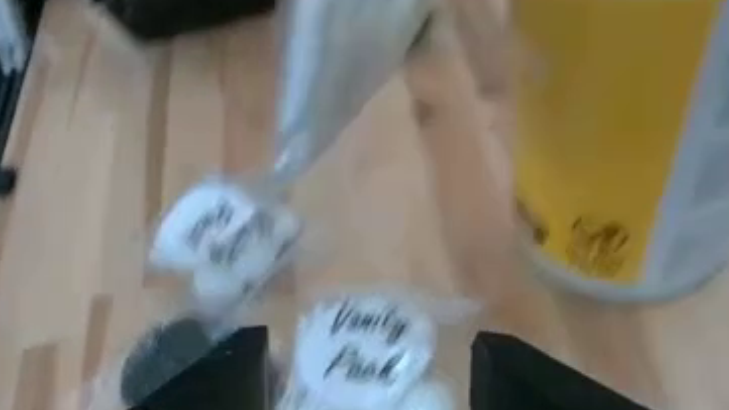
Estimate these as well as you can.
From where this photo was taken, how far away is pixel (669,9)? ~19.9 cm
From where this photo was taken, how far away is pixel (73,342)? ~37.9 cm
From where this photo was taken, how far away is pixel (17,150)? ~49.9 cm
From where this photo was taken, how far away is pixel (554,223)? ~31.0 cm
